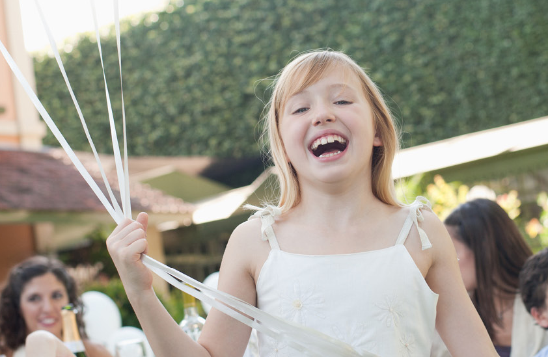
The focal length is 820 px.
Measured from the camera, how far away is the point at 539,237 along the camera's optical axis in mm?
8143

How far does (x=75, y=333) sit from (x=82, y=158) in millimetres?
10940

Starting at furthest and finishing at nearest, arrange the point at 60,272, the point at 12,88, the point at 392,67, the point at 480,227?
the point at 392,67, the point at 12,88, the point at 60,272, the point at 480,227

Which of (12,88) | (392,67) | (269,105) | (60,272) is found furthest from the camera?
(392,67)

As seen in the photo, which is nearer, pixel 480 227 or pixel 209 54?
pixel 480 227

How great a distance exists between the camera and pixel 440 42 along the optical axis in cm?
1284

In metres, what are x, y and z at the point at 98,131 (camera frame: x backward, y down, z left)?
(-16.38, -0.93, 3.48)

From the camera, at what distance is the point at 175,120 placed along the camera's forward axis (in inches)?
614

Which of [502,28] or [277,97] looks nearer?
[277,97]

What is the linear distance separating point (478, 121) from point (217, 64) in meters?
5.05

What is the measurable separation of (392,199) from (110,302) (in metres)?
3.67

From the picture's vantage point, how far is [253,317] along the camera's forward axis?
1591 mm

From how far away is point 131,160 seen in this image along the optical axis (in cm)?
1378

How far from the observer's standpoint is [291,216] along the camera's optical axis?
1.79 meters

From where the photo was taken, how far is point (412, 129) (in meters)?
13.1

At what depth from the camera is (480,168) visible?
9.25 m

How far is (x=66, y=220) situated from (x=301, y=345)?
8646 millimetres

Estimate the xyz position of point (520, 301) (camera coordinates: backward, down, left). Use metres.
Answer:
(-2.92, 0.44, -0.88)

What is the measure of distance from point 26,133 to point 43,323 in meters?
8.22

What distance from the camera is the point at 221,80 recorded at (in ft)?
49.3

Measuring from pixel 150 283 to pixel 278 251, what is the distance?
297 millimetres

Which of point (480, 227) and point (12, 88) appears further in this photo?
point (12, 88)

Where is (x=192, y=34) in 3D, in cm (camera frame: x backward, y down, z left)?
(-1540, -272, 154)
